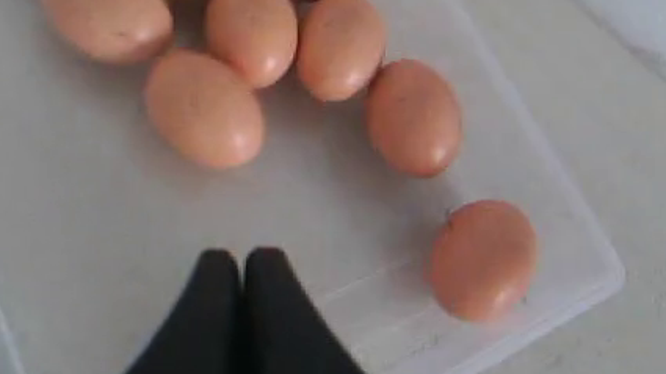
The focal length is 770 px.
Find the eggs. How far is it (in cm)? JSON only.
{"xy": [206, 108], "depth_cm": 30.7}
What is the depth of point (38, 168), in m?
0.328
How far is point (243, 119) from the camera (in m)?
0.313
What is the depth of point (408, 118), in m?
0.340
